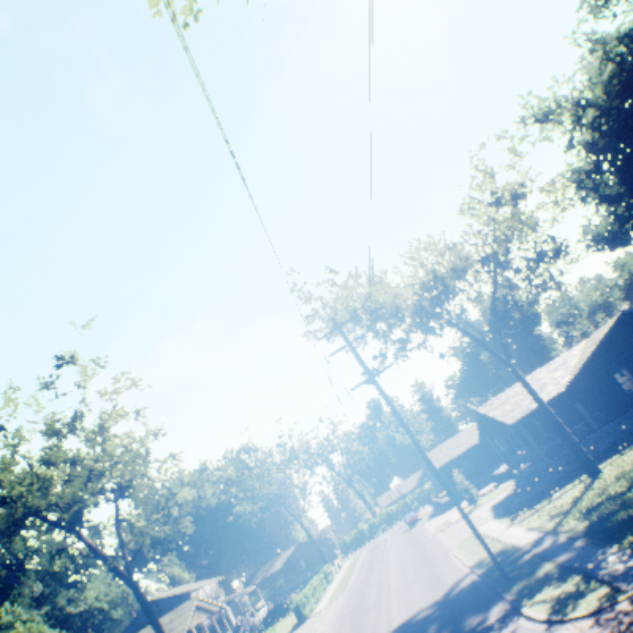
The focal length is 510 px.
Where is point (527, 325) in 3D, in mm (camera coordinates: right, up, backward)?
(10963, -676, -26116)

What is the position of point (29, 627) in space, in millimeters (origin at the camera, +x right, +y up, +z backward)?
(-34453, -37649, -57190)

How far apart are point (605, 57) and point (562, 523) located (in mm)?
38067

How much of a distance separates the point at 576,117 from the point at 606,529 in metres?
37.6

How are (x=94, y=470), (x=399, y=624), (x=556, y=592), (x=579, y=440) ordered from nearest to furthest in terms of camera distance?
(x=556, y=592)
(x=399, y=624)
(x=94, y=470)
(x=579, y=440)

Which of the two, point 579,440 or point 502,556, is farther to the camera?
point 579,440

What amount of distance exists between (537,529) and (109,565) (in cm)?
2336

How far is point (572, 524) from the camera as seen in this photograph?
1939 cm

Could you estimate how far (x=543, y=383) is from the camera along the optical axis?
117ft

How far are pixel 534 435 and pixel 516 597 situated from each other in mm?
35206

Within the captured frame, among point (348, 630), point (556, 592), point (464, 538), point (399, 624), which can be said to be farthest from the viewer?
point (464, 538)

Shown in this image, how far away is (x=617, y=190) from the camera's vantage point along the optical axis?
44.3 m

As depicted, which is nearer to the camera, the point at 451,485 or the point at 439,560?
the point at 439,560

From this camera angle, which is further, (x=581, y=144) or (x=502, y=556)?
(x=581, y=144)

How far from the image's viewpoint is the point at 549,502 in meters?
25.9

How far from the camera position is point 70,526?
2603cm

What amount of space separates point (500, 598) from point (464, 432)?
50244 millimetres

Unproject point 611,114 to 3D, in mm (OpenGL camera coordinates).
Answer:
(24403, 16143, -43678)

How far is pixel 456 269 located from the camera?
29498mm

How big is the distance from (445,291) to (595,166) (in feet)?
66.1

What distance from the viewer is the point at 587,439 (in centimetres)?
3199

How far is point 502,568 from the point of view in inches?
678

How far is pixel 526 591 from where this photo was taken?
49.0 feet
